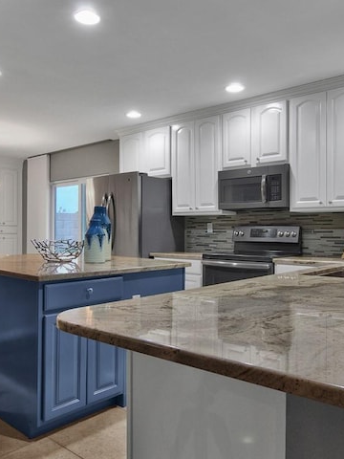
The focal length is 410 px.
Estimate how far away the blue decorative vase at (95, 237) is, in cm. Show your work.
Opposite edges: (92, 216), (91, 263)
True span ≈ 29.4 cm
Span in pixels = √((92 - 91)² + (263 - 216)²) = 47 px
Distance from the camera = focal length × true span / span in pixels = 410 × 29.4 / 47 = 256.5 cm
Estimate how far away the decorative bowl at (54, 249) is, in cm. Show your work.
Opposite edges: (32, 245), (84, 245)
True span ≈ 32.3 cm
Span in pixels = 84 - 32 = 52 px
Distance from the camera = focal length × true span / span in pixels = 410 × 32.3 / 52 = 254.7 cm
